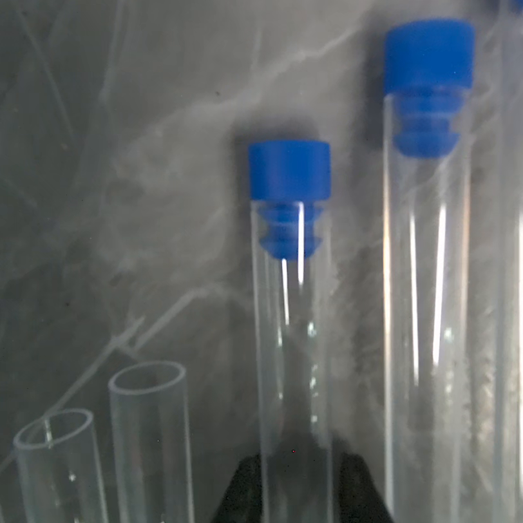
required jaw opening for the blue stopper seen at (428,47) (mm) = 15
distance the blue stopper seen at (428,47) to the test tube seen at (291,165) (mm) = 31
